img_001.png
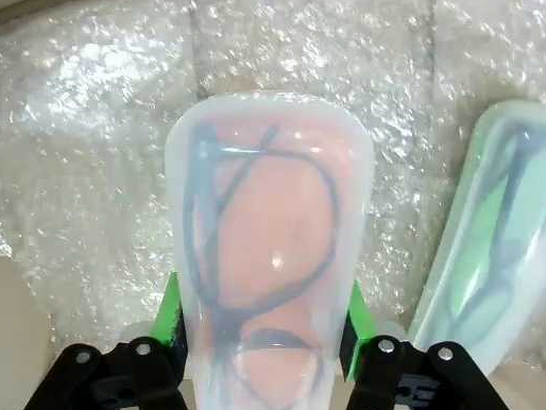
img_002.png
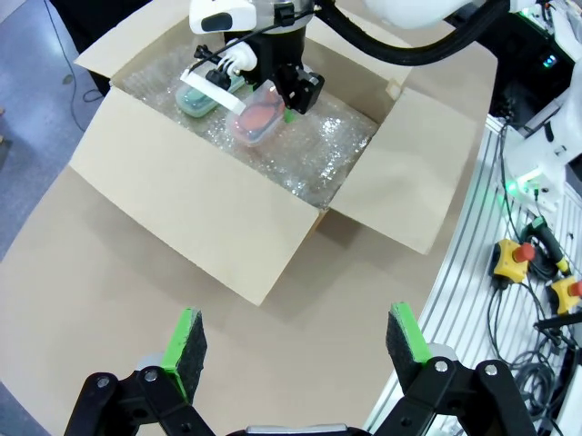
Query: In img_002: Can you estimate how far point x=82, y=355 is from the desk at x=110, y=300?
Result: It's about 9.3cm.
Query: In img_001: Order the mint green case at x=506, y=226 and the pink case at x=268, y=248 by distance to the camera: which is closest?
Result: Should be the pink case.
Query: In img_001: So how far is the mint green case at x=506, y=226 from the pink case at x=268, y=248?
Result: Around 10.8cm, point to point.
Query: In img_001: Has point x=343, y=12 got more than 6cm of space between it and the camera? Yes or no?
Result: yes
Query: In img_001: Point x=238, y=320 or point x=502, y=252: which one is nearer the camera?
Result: point x=238, y=320
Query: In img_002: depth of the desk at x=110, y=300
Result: The depth is 40.0cm.
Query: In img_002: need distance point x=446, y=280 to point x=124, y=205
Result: ~60.8cm
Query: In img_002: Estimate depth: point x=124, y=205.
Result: The camera is 38.2cm from point x=124, y=205.
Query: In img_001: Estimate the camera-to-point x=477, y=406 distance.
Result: I'd estimate 7.6cm.
